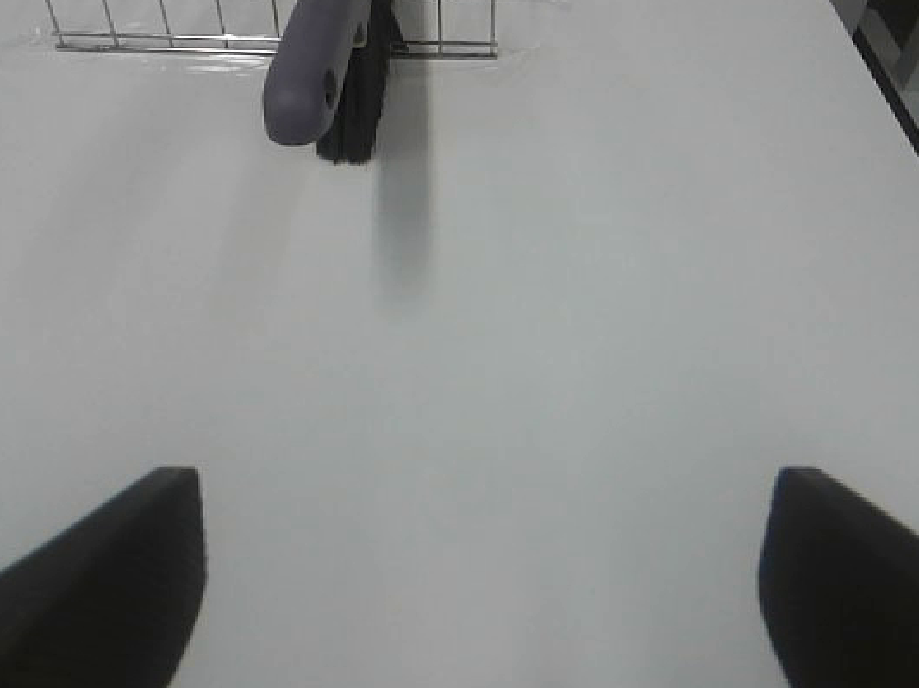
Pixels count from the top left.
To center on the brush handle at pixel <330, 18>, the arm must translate left.
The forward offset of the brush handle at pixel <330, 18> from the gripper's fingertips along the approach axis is 0.323 metres.
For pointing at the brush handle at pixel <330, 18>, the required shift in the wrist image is up.
